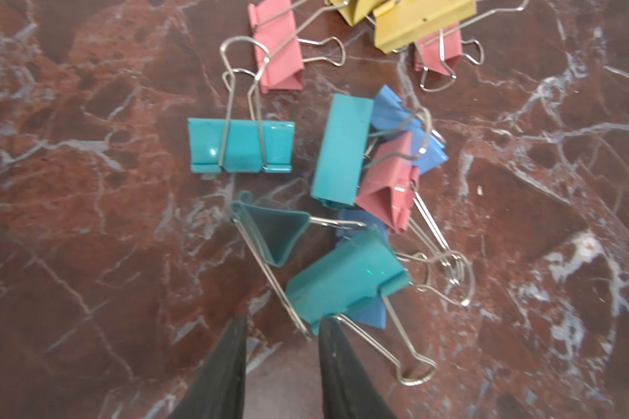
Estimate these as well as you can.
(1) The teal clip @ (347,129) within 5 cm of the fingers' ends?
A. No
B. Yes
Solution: A.
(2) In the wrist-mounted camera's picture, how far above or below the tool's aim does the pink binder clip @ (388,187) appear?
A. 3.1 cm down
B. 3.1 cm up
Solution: B.
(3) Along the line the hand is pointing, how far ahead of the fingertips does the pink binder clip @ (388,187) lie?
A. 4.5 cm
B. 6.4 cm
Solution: A.
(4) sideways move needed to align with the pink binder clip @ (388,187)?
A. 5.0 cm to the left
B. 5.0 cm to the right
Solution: B.
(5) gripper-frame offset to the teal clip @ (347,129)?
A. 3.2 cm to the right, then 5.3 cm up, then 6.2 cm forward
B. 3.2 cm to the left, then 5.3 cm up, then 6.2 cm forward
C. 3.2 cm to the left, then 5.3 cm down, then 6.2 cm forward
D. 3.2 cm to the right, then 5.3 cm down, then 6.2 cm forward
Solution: A.
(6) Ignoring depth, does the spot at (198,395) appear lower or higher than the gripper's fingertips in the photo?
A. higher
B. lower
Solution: B.
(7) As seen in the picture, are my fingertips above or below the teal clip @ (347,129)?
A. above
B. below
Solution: B.
